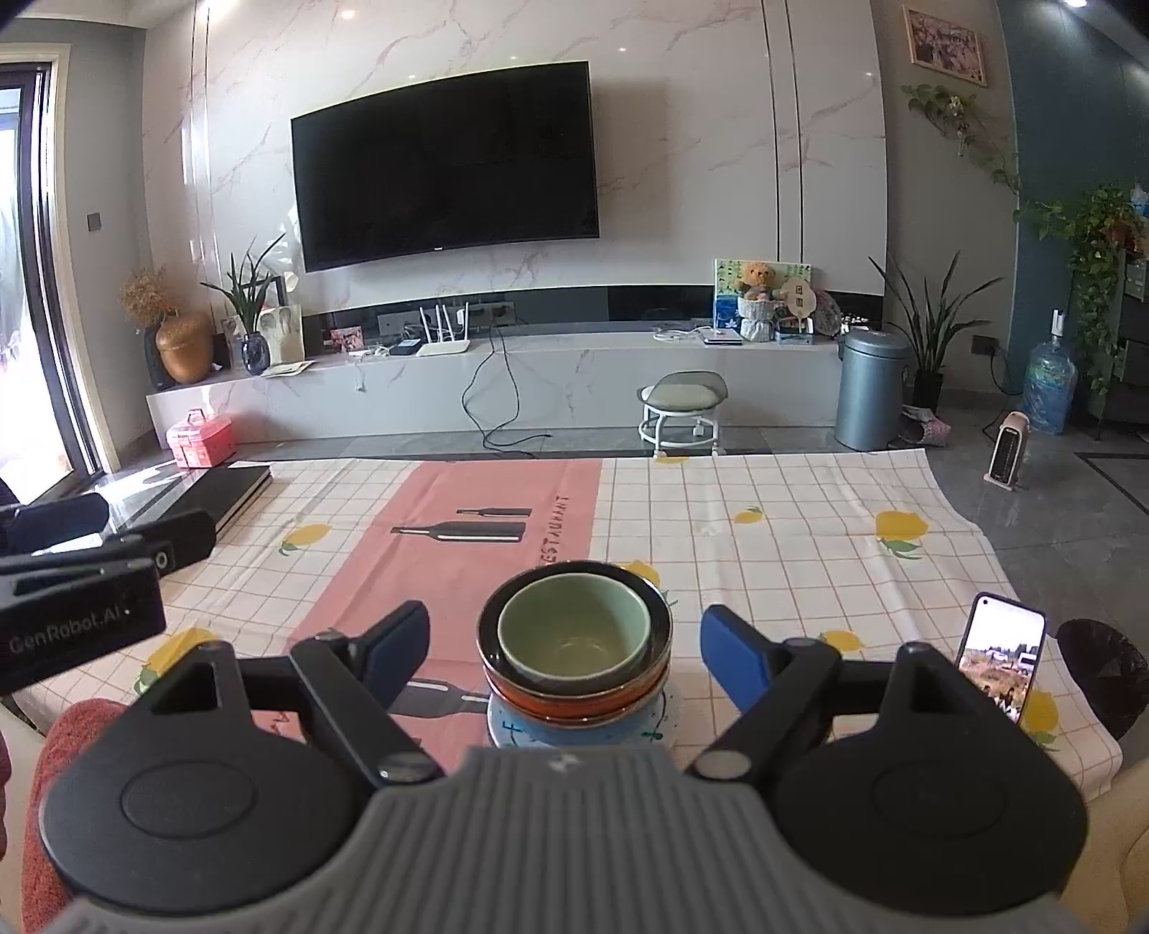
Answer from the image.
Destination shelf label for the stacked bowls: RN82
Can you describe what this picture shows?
A robotic gripper faces a stack of nested bowls on a lemon-patterned cloth in a living room with a wall-mounted television, potted plants and a small stool.
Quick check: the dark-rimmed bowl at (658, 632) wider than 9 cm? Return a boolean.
true
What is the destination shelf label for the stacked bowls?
RN82
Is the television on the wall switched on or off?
It looks switched off.
